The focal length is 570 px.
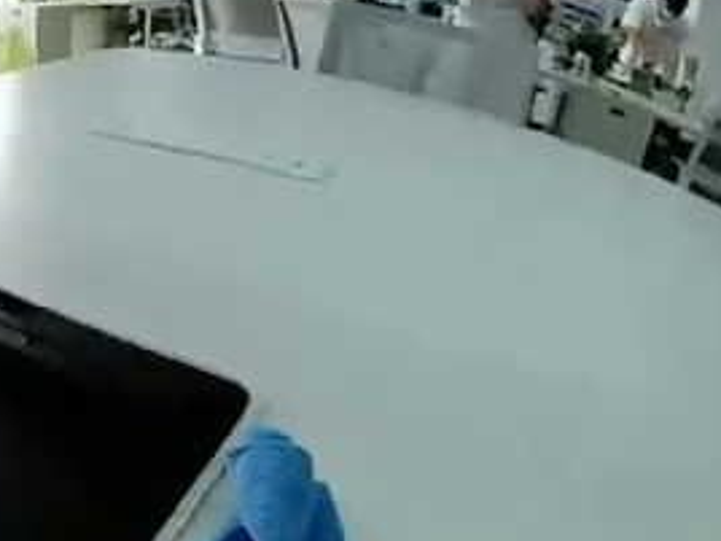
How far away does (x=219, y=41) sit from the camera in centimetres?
219.3

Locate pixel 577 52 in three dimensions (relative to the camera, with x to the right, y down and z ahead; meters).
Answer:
(1.256, -1.247, 2.896)

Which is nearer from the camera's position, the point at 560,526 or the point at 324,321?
the point at 560,526

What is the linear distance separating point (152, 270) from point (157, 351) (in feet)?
0.32

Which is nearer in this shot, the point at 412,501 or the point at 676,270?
the point at 412,501

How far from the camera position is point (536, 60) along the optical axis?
1.07 meters

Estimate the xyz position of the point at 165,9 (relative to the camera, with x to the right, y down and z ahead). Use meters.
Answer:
(-1.436, -2.149, 4.027)

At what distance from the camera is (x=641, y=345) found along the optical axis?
0.42 m

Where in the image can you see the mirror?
(17, 442)

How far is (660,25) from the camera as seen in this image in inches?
131.18

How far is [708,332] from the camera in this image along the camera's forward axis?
1.561 feet

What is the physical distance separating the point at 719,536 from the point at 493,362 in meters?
0.18

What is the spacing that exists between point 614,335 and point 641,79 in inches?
143.85

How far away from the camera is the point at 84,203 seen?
451 millimetres

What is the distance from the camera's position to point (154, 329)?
31.4 centimetres

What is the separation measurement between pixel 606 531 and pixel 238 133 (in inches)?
23.38

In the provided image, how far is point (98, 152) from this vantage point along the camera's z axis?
0.56m

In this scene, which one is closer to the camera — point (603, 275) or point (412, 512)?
point (412, 512)
